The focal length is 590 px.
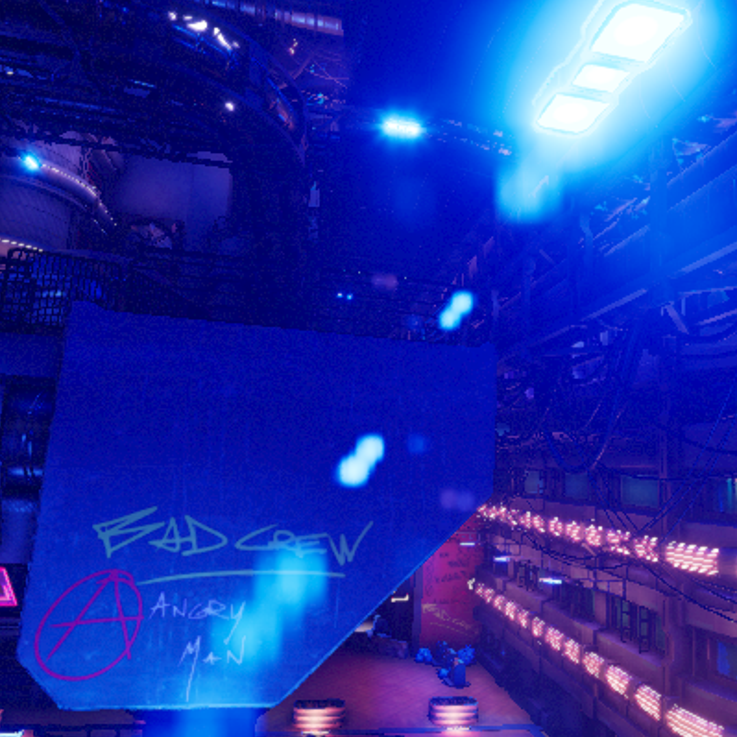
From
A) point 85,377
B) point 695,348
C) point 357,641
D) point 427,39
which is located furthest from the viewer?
point 357,641

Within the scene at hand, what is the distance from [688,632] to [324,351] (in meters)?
15.4

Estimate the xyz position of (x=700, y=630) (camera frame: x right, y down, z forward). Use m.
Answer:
(10.05, 7.92, 16.96)

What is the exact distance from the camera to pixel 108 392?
991cm

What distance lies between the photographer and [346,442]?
10245 millimetres

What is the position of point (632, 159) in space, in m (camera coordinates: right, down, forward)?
(4.19, -3.29, 9.06)

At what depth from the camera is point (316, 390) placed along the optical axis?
10.3 metres

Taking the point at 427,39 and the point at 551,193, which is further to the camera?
the point at 551,193

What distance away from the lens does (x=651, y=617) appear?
1967 cm

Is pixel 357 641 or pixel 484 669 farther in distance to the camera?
pixel 357 641

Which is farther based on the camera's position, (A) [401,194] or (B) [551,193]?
(A) [401,194]

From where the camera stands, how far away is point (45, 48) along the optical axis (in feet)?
57.2

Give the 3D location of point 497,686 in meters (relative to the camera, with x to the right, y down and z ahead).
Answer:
(7.03, 17.10, 31.09)

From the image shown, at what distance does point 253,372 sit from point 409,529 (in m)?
3.78

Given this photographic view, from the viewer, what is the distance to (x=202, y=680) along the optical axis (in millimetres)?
9390

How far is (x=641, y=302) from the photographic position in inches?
381

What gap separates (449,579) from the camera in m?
36.5

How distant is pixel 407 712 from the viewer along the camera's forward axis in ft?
90.0

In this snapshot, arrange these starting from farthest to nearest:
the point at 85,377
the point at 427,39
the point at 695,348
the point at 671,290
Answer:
the point at 695,348 → the point at 427,39 → the point at 85,377 → the point at 671,290

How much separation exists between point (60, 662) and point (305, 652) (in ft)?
11.9

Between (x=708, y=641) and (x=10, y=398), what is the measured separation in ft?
62.4

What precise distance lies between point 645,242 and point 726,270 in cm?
140

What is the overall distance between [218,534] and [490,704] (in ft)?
81.5
